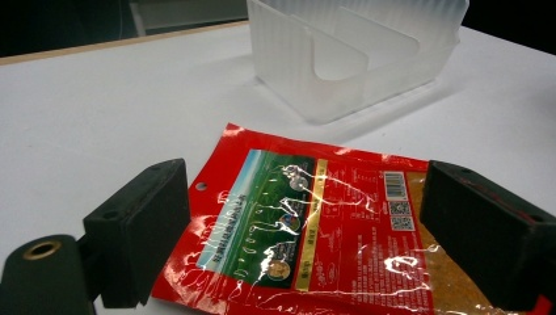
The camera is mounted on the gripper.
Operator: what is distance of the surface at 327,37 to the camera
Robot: The depth is 0.291 m.
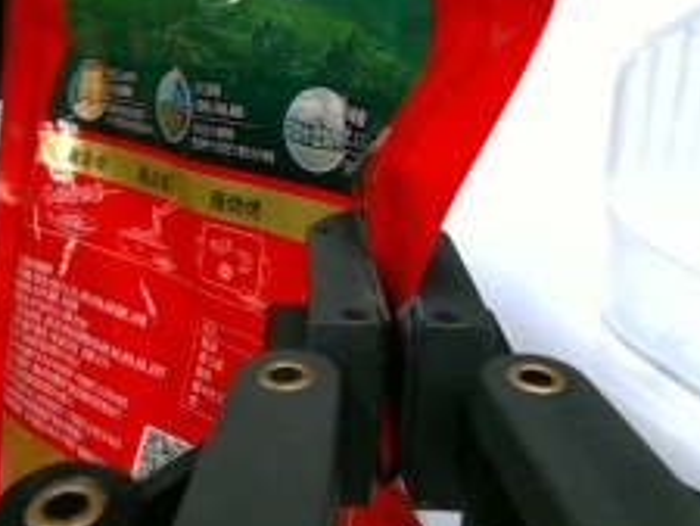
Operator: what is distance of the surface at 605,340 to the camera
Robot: The depth is 0.230 m.
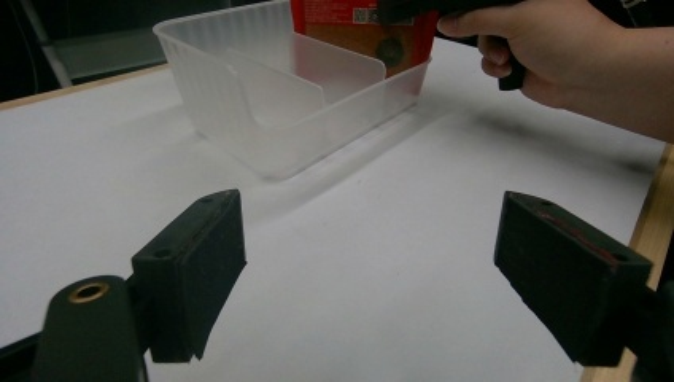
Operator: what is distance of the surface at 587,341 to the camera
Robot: The depth is 0.069 m.
